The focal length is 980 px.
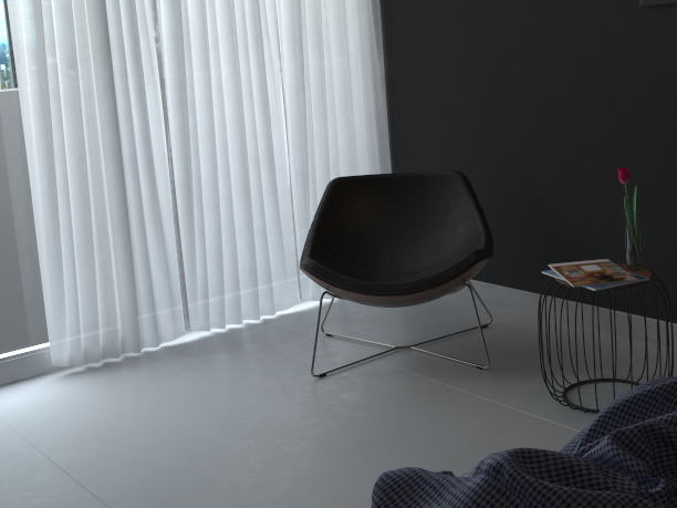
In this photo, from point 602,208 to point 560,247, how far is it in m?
0.31

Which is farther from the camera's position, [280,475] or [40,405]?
[40,405]

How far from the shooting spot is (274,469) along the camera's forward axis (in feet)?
10.1

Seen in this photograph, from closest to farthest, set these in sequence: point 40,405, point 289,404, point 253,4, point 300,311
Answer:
1. point 289,404
2. point 40,405
3. point 253,4
4. point 300,311

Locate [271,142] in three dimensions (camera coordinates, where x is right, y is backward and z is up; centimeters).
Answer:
(-31, -455, 52)

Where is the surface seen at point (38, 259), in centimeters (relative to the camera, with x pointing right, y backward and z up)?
(-125, -417, -2)

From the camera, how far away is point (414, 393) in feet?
11.8

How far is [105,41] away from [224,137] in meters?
0.70

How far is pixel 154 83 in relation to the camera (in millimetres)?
4216

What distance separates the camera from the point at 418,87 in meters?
4.75

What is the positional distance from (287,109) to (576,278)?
1905 millimetres

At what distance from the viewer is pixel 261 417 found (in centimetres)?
351

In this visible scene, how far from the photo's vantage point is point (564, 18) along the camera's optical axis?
3921mm

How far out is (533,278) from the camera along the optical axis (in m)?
4.37

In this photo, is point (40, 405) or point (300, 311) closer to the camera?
point (40, 405)

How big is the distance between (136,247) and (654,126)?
7.31ft

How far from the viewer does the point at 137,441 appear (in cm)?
341

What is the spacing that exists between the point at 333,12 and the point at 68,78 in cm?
137

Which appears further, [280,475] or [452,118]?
[452,118]

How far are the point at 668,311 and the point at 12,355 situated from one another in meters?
2.64

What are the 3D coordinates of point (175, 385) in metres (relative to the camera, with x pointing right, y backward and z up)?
(-0.63, -3.91, -0.51)

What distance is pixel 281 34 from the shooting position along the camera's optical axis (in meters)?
4.55

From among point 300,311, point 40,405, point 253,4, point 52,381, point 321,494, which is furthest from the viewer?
point 300,311
